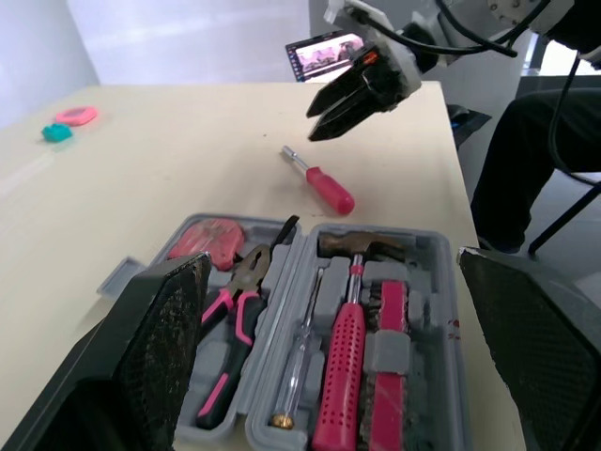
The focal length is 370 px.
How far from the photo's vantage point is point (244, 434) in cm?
20.8

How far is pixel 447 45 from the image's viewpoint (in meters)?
0.32

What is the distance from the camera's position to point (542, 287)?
7.0 cm

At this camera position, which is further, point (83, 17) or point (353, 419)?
point (83, 17)

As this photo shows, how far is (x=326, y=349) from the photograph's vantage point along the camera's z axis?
24.6cm

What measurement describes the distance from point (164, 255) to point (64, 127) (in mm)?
427

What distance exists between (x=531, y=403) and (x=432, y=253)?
9.46 inches

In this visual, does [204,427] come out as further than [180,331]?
Yes

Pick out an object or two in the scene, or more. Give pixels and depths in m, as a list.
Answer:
- tool case (451, 320): 0.250 m

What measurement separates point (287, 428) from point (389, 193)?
0.27 metres

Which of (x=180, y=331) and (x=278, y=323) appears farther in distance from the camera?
(x=278, y=323)

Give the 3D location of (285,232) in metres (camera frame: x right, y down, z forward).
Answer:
(-0.017, 0.005, 0.332)

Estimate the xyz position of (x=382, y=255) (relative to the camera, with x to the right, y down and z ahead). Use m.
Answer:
(0.065, 0.023, 0.303)

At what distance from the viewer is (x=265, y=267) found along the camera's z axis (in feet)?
1.00

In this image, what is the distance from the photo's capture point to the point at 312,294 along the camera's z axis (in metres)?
0.28

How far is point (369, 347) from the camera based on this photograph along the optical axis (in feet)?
0.79

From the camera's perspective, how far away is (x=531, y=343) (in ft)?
0.24

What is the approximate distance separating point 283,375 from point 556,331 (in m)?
0.19
